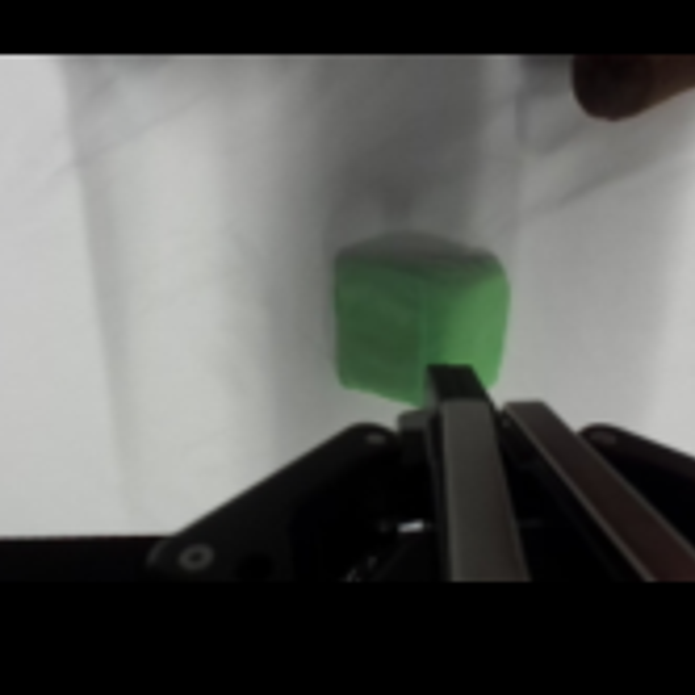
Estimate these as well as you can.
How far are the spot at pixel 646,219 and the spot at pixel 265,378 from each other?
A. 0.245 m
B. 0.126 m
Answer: A. 0.245 m
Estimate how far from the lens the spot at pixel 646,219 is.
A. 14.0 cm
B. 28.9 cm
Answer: B. 28.9 cm
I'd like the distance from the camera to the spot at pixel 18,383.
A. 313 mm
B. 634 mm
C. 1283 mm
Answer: A. 313 mm
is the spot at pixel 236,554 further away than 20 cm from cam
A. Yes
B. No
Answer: B. No
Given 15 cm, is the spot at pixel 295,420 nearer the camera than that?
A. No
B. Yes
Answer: A. No
